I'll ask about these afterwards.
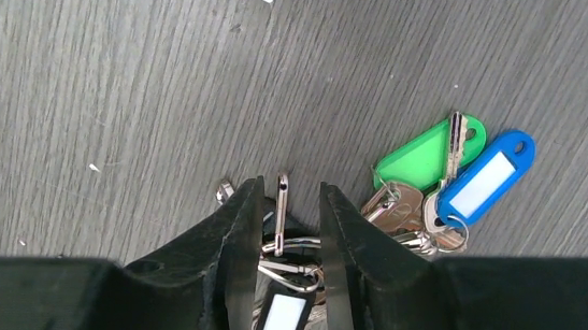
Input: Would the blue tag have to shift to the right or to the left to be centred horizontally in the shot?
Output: Left.
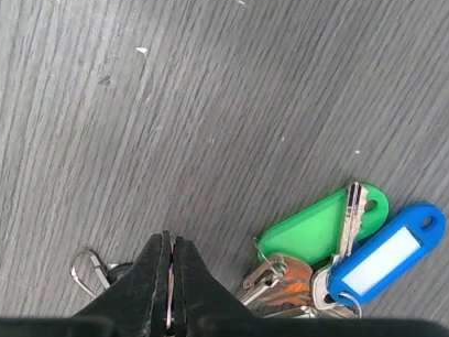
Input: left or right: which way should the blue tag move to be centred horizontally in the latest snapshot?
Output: Left.
